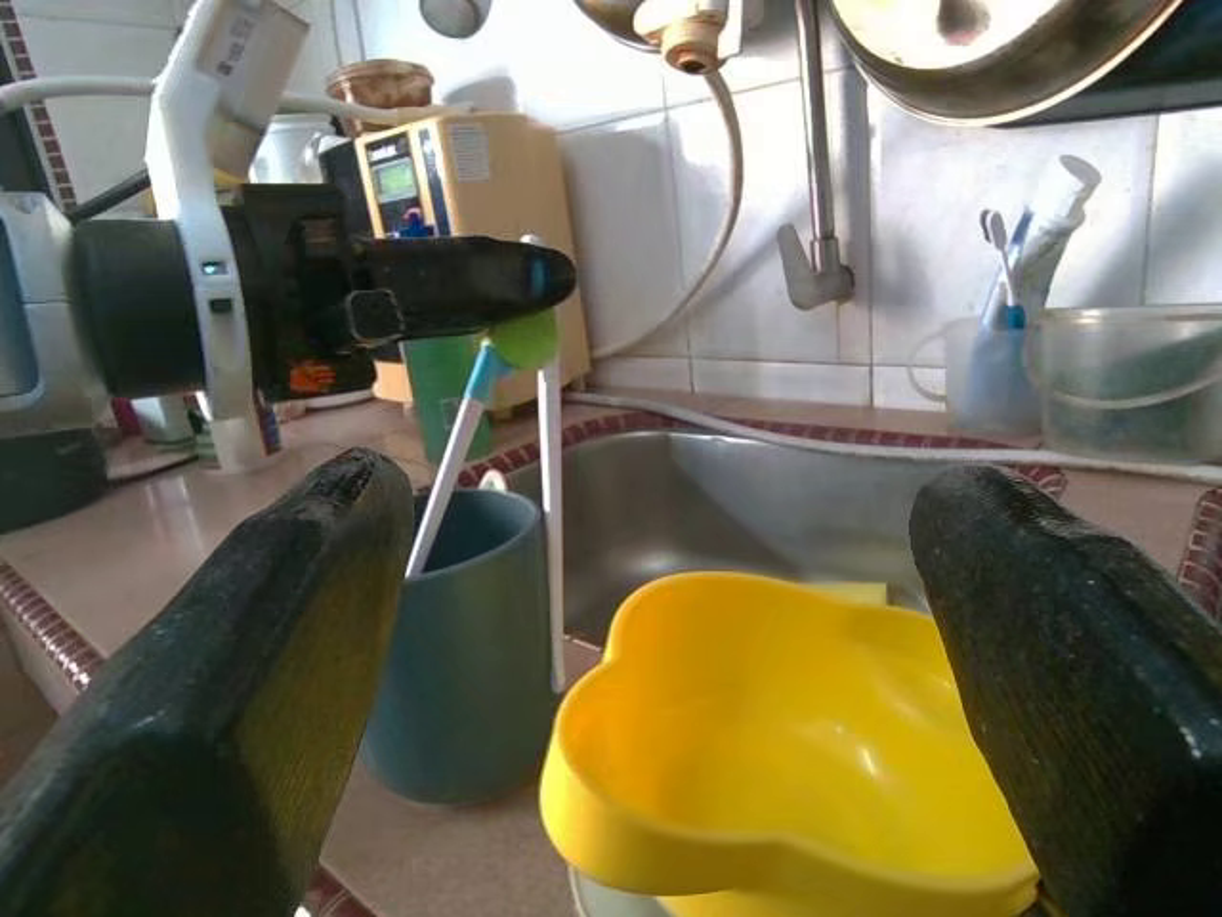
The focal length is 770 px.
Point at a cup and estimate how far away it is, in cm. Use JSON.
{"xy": [461, 721], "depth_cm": 24.9}
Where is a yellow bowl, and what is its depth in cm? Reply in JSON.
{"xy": [760, 755], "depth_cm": 21.4}
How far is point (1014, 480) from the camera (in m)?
0.088
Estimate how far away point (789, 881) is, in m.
0.133
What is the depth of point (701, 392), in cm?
78.5
